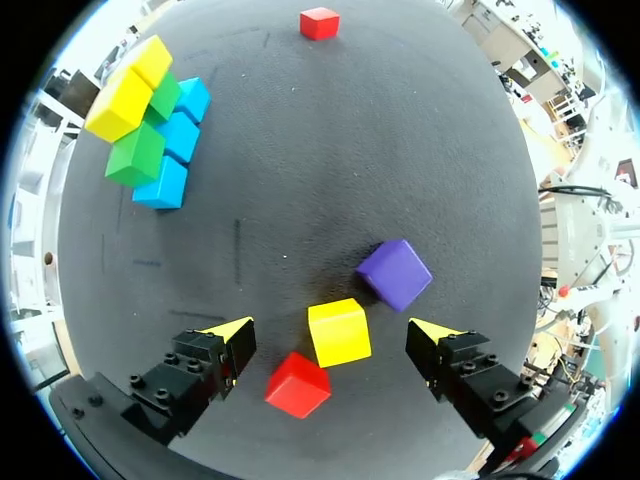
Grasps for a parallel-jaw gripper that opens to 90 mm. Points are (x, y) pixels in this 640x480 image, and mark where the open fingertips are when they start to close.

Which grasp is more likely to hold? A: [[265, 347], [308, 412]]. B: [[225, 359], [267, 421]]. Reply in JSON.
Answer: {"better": "A", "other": "misses"}

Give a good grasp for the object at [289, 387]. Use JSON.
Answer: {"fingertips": [[263, 361], [332, 392]]}

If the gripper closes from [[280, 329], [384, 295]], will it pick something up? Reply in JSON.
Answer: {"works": false, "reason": "blocked"}

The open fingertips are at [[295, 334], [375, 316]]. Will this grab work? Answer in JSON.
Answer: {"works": true}

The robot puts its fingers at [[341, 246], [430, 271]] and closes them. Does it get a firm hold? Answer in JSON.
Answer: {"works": true}

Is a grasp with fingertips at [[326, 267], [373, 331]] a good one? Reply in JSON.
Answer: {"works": false, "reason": "slips"}

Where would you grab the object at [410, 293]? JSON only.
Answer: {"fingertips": [[358, 222], [409, 318]]}

